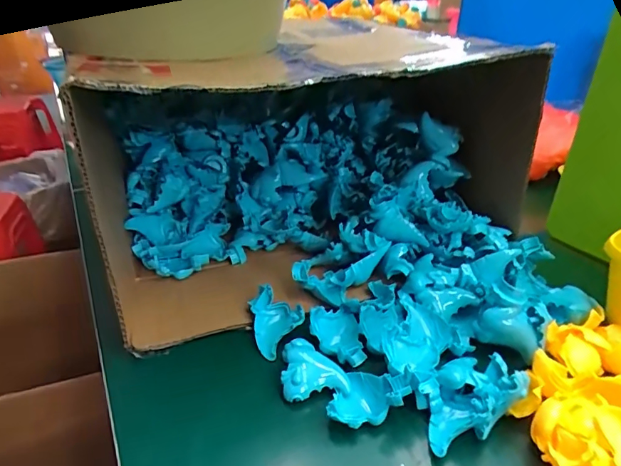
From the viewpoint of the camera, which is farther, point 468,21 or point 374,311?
point 468,21

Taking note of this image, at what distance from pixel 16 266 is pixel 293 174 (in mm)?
887

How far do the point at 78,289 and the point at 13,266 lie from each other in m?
0.16

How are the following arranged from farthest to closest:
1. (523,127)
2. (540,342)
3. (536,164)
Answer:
(536,164), (523,127), (540,342)

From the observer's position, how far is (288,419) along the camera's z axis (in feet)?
1.39

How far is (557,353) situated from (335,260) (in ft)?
0.80

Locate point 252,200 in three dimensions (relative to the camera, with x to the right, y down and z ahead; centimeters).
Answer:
(-7.8, -4.4, 60.4)

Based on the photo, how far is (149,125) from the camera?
58.6 centimetres

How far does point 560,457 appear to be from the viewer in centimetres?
29.7

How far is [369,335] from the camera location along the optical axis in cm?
42.9

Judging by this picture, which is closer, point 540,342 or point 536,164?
point 540,342

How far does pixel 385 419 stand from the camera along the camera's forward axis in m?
0.36

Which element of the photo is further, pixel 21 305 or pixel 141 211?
pixel 21 305

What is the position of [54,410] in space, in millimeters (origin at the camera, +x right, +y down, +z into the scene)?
(-431, 298, 754)

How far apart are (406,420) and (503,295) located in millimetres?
139

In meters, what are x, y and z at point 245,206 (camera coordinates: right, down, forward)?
(-0.086, -0.035, 0.590)

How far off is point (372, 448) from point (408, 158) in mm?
386

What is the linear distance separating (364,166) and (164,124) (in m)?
0.29

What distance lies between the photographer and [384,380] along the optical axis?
37.2 centimetres

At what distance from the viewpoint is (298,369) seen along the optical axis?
38.3 cm

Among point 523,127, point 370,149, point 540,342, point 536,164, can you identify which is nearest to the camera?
point 540,342

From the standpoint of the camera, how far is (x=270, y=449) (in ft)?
1.42

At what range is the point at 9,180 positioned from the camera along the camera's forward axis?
6.188ft
